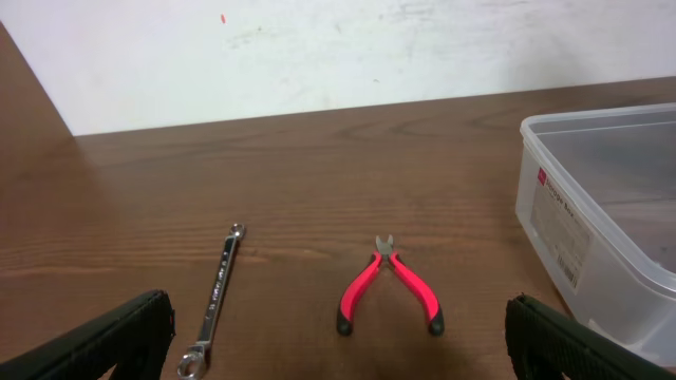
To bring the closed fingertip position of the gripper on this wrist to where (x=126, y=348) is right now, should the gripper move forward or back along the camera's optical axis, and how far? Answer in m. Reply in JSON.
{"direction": "back", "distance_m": 0.019}

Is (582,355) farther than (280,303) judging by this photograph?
No

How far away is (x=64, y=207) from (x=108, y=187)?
5.6cm

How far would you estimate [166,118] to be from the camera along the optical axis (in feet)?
2.038

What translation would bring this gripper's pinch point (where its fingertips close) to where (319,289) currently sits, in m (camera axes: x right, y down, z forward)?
(-0.018, 0.053, 0.204)

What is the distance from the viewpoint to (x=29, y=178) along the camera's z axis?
0.535m

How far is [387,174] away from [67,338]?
0.382 m

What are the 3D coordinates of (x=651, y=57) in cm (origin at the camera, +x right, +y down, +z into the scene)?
(49.1, -21.1, 53.8)

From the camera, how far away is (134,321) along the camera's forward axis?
78 millimetres

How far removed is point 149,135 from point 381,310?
547 millimetres

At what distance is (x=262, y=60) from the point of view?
0.556 m

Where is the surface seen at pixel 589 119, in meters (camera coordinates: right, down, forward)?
(0.218, -0.062, 0.297)

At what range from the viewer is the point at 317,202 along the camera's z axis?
1.307 feet

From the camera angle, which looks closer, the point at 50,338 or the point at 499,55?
the point at 50,338

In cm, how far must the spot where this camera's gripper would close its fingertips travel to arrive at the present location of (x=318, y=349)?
18.2

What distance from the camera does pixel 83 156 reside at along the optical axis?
57.9 centimetres

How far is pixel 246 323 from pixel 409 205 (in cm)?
20.2

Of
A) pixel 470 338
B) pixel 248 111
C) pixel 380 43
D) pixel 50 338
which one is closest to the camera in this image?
pixel 470 338

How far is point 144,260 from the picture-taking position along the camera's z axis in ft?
1.164

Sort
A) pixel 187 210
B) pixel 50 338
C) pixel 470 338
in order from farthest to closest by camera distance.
pixel 187 210 > pixel 50 338 > pixel 470 338

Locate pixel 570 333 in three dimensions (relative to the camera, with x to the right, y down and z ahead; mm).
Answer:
(48, 30, 71)

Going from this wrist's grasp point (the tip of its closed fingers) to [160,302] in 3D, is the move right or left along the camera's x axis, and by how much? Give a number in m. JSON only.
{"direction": "left", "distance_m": 0.047}

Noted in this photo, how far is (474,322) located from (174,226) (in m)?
0.328

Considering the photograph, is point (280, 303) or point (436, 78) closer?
point (280, 303)

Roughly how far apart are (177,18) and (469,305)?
55.9cm

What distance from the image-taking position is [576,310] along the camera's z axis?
25.0 centimetres

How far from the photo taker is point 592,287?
228mm
